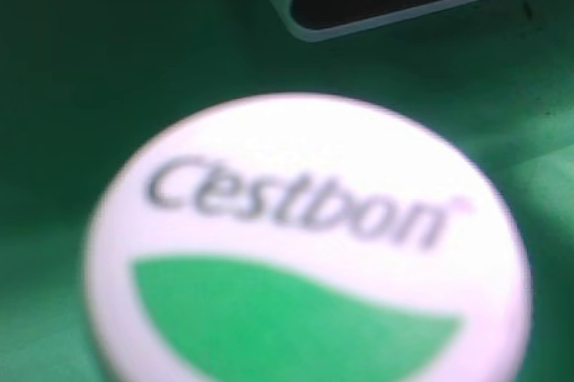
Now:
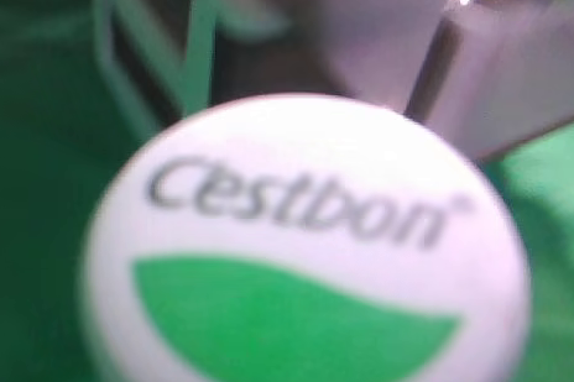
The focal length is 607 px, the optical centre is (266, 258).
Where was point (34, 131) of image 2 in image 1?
out of view
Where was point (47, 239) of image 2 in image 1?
[150, 62]
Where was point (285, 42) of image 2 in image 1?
out of view
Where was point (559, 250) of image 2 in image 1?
out of view
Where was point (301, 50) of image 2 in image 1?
out of view
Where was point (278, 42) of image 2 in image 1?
out of view
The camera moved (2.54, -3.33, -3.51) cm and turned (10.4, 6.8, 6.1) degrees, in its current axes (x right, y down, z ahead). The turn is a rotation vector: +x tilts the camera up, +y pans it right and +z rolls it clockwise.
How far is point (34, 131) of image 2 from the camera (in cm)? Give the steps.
In image 1: out of view, so can't triangulate
Depth ~ 54.1 cm
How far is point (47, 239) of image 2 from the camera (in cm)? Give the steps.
In image 1: (150, 62)
Lens distortion: small
Corrected for the turn = (150, 62) rotated by (-10.4, -6.8, -6.1) degrees = (65, 191)
Disparity in y = 191 - 239 = -48 px
Pixels from centre = 191 - 258 = -67 px
Depth = (focal length * move down - pixels from centre * move ahead) / disparity = (607 * (-3.33) - (-67) * (-3.51)) / (-48) = (-2021.31 - 235.17) / (-48) = -2256.48 / (-48) = 47.0 cm
